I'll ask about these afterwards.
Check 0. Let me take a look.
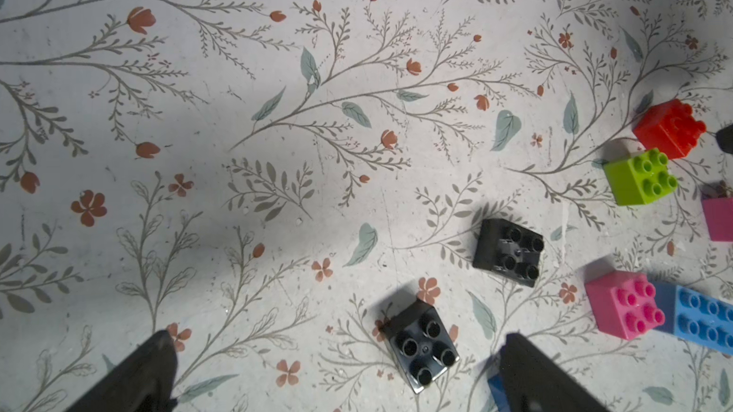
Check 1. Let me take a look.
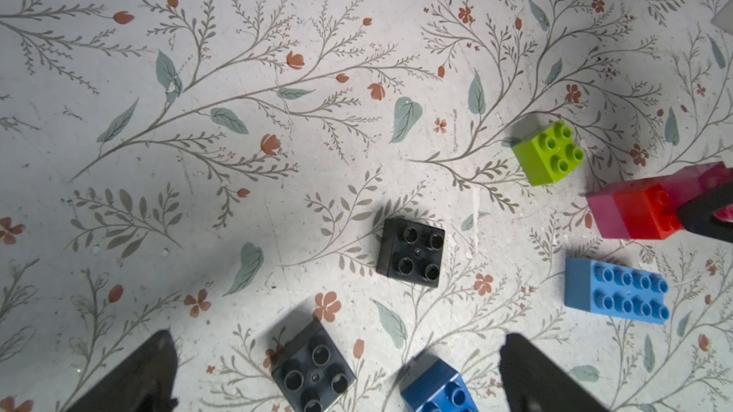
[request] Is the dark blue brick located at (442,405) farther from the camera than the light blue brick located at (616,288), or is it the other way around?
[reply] The light blue brick is further away.
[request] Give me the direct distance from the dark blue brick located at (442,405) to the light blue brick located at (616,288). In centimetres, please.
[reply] Roughly 14.3 centimeters in a straight line.
